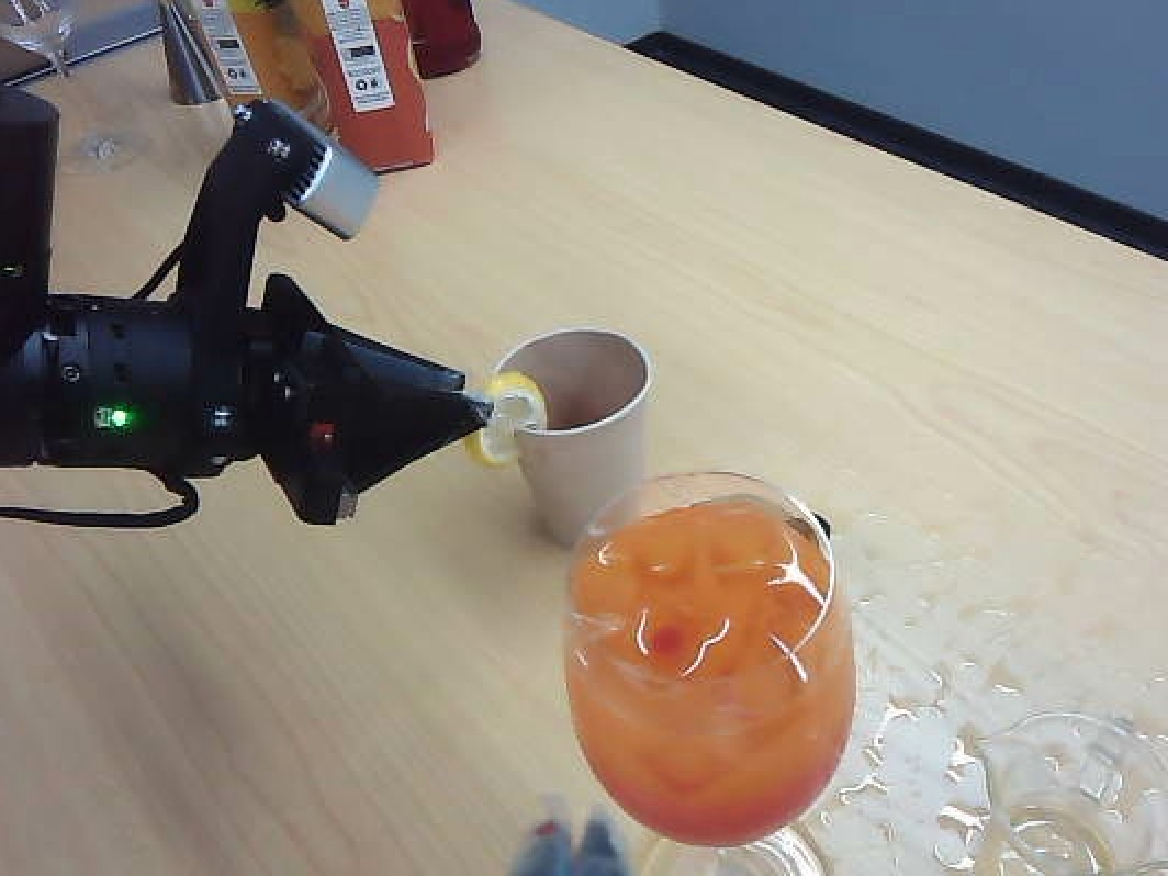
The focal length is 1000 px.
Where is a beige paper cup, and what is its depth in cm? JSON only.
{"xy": [582, 459], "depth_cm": 44.1}
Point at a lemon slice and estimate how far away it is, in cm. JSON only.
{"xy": [519, 405], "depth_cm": 43.6}
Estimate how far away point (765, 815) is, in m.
0.242
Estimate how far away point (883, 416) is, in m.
0.553
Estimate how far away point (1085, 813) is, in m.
0.389
